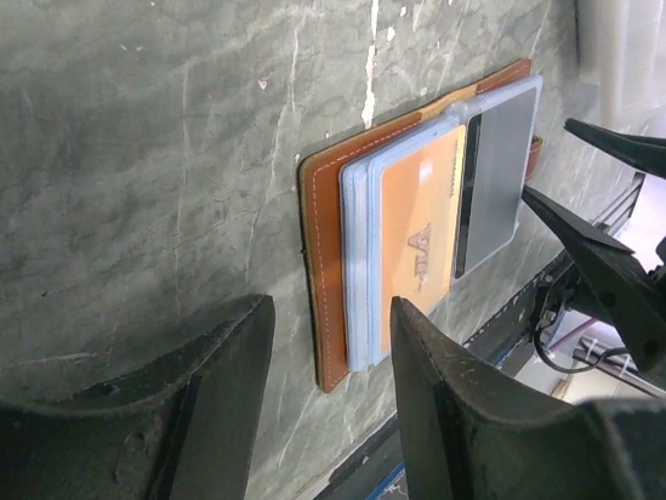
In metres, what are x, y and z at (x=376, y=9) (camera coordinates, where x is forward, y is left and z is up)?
(0.142, -0.013, 0.073)

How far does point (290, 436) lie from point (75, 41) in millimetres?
161

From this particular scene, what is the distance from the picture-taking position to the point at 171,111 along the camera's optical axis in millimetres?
106

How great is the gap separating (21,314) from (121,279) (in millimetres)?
21

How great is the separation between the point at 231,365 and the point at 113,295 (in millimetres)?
33

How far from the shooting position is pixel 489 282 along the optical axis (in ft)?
1.041

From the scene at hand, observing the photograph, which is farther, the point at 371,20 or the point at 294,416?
the point at 294,416

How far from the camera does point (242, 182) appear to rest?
0.421 ft

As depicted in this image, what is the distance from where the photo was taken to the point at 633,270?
0.740 feet

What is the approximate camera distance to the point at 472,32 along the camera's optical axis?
18.8 centimetres

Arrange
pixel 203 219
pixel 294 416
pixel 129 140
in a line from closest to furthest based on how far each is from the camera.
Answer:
pixel 129 140
pixel 203 219
pixel 294 416

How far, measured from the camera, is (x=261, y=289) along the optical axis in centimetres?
15.0

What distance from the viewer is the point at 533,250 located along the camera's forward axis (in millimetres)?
370

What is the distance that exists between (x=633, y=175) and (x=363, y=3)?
66.1 cm

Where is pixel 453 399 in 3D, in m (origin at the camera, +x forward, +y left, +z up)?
(0.073, -0.019, -0.023)

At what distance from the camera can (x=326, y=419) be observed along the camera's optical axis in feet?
0.701

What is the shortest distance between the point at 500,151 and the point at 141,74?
0.548ft

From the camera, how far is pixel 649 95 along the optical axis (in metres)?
0.272

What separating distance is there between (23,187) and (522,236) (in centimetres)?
31.4

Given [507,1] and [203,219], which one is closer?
[203,219]

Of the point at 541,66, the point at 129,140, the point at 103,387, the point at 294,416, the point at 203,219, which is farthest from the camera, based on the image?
the point at 541,66

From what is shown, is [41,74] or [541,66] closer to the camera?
[41,74]

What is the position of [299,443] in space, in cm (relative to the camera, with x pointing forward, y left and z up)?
(20.4, 1.4, -8.3)
